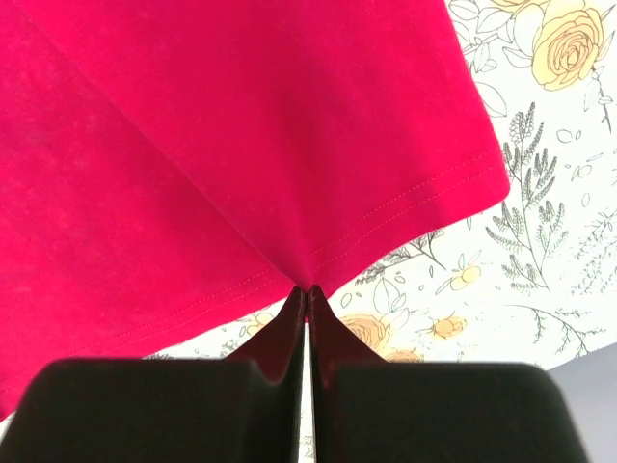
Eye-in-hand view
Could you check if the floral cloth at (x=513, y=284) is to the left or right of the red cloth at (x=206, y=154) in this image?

right

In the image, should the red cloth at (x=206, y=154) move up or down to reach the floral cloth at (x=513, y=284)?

down

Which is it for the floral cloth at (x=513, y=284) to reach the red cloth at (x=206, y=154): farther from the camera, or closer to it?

closer

